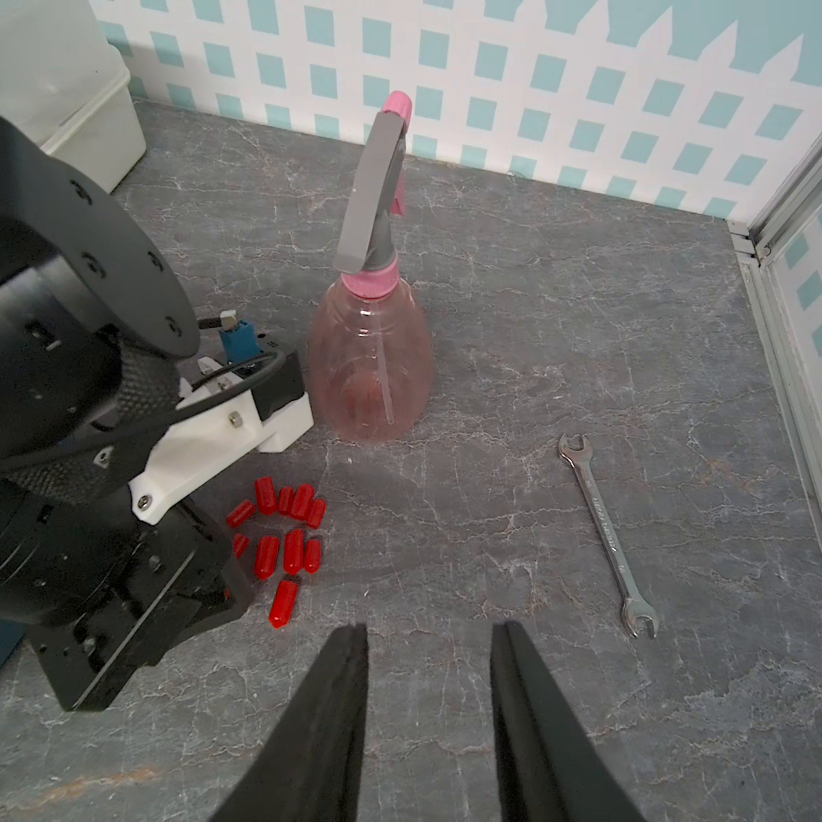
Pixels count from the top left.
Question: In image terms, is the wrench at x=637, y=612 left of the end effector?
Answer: no

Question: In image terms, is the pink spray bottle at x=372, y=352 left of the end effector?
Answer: yes

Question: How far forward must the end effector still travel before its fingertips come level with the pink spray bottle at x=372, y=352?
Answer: 19.4 centimetres

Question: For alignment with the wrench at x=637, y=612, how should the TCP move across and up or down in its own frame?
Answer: right 13.3 centimetres; down 15.9 centimetres

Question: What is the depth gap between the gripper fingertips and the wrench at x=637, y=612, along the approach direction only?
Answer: 14.6 centimetres

